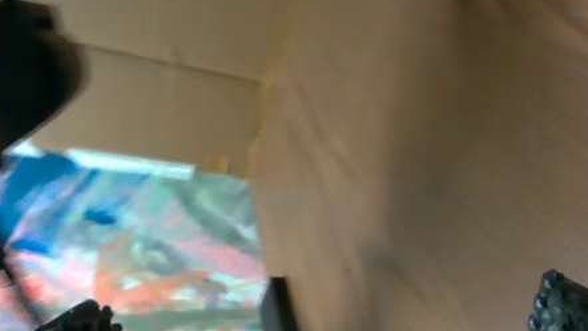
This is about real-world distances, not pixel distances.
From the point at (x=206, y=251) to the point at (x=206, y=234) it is 2.1 inches.
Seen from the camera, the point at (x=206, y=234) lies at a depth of 38.8 inches.
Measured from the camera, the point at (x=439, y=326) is 10.9 inches away.
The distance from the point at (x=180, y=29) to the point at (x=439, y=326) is 25.0 inches.
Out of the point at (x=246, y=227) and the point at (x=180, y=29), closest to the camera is the point at (x=180, y=29).
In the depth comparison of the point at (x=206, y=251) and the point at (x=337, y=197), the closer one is the point at (x=337, y=197).
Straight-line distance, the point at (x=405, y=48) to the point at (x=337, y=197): 6.5 inches.
